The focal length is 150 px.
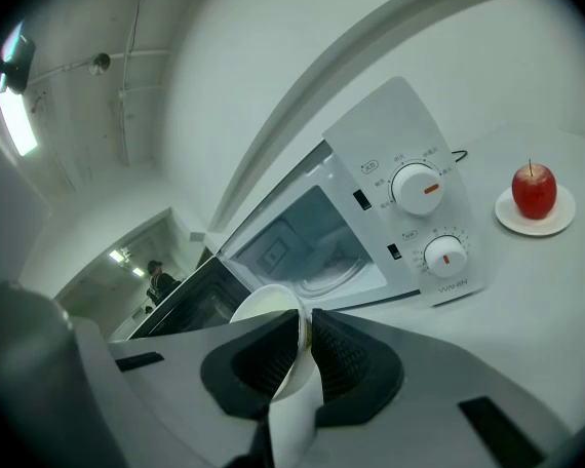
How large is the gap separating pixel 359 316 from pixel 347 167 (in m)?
0.25

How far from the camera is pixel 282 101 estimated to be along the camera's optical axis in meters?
0.74

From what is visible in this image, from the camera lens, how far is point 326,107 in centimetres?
75.0

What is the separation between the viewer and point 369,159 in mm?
107

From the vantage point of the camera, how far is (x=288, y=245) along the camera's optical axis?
0.54 meters

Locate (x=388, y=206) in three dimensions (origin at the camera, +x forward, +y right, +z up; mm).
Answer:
(120, 83, 24)

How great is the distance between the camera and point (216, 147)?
3.825 ft

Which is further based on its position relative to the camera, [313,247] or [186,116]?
[186,116]

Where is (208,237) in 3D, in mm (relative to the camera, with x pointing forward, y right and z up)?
(2131, -1216, -54)

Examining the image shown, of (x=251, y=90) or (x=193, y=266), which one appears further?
(x=193, y=266)

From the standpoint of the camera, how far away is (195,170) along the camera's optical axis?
1.49 m

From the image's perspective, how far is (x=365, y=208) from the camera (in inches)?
6.33

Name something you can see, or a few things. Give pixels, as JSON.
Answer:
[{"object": "red apple", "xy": [533, 192]}, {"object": "small white saucer", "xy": [559, 217]}]

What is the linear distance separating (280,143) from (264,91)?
1.199ft

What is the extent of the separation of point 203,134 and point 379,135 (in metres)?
1.58

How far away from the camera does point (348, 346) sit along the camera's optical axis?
67 millimetres

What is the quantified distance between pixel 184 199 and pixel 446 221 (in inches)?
101.75
